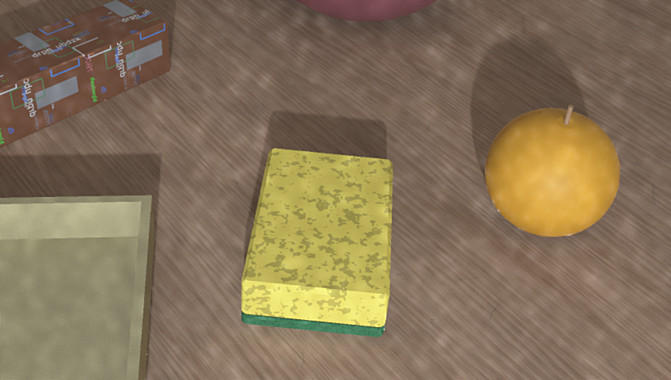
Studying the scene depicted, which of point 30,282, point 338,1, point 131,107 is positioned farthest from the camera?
point 338,1

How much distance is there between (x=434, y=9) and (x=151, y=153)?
26.6cm

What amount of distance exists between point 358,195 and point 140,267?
115mm

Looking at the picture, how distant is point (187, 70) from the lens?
56.3 cm

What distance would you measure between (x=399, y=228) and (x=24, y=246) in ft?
0.62

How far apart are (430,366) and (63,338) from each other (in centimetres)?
16.4

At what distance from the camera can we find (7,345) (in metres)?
0.38

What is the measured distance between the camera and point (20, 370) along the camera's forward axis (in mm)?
368

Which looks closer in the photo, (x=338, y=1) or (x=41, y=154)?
(x=41, y=154)

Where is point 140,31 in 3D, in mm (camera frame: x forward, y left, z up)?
(525, 118, 96)

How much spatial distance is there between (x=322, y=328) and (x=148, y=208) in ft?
0.34

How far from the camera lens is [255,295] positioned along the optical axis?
387 mm

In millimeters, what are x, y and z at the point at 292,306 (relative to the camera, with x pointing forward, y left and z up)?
(390, 19, -53)

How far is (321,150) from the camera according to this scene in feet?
1.67

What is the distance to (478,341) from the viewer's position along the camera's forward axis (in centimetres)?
40.3

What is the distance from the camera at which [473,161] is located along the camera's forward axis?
510mm

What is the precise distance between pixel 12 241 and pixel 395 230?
19.4 cm

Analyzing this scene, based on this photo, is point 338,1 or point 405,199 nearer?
point 405,199

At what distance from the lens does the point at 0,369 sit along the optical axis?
0.37m

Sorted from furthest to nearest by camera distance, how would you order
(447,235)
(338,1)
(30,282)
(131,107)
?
(338,1), (131,107), (447,235), (30,282)

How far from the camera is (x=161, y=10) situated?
621 mm

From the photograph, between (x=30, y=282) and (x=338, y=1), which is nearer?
(x=30, y=282)

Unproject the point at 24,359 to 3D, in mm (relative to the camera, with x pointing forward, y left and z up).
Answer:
(373, 134, -73)
